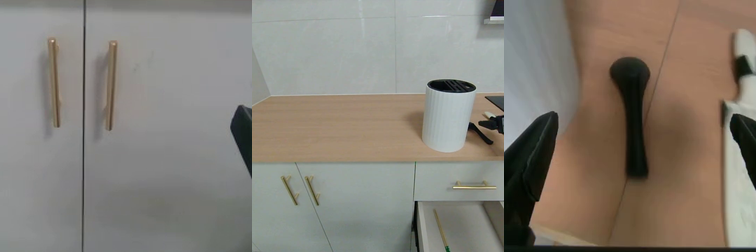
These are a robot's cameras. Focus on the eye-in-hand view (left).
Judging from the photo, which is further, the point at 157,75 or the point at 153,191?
the point at 153,191

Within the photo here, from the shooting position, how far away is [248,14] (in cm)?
46.4

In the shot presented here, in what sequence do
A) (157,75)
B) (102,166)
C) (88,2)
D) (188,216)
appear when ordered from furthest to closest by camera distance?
(188,216)
(102,166)
(157,75)
(88,2)

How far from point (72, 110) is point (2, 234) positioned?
390mm

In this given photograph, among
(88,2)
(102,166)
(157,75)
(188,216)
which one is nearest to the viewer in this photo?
(88,2)

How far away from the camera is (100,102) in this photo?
21.32 inches

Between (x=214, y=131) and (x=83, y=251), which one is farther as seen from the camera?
(x=83, y=251)

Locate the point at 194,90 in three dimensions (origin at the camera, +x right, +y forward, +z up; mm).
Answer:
(97, 534, 50)

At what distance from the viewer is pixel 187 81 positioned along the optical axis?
52.2 cm

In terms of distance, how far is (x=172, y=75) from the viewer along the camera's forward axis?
0.516 metres

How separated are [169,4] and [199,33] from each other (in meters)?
0.057

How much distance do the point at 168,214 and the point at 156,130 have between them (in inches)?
8.73

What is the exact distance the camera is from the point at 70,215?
71.8cm

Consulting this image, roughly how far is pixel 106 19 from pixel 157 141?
22.5 centimetres

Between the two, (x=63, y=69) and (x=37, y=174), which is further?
(x=37, y=174)

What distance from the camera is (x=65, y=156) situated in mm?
611

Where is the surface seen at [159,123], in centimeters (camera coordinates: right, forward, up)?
(5.1, 57.1, 0.2)

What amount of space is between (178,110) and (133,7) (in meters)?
0.178

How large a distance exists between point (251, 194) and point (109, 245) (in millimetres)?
320

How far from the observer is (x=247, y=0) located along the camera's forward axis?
45.2cm

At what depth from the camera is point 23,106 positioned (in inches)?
21.27

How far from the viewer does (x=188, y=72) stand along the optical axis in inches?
20.21

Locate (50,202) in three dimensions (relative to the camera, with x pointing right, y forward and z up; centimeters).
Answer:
(-15.1, 68.8, -15.3)
